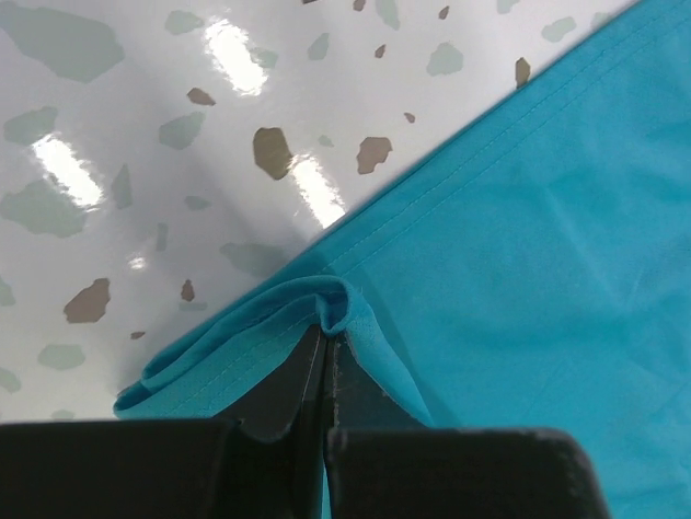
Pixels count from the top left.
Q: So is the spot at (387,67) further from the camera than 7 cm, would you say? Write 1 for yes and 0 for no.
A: 1
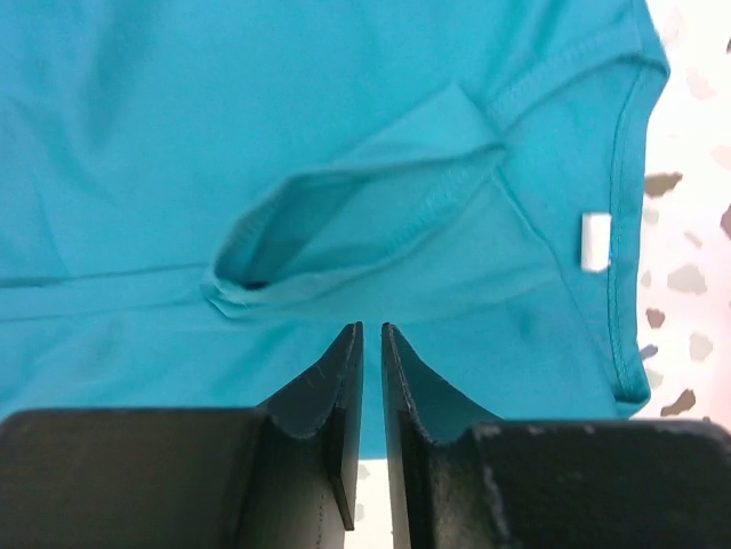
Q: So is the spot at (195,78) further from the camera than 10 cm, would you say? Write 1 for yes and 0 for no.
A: 1
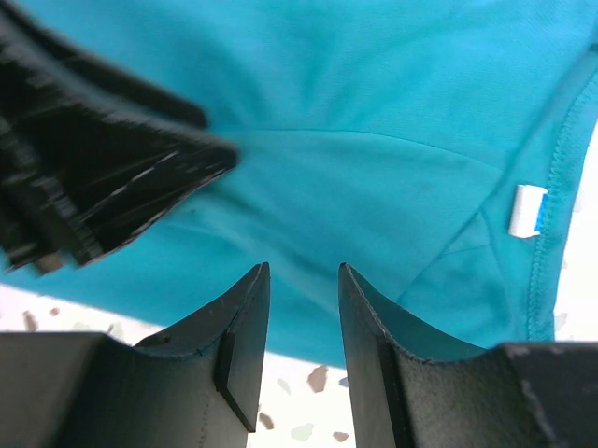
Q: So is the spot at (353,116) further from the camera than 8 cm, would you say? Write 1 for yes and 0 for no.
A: 1
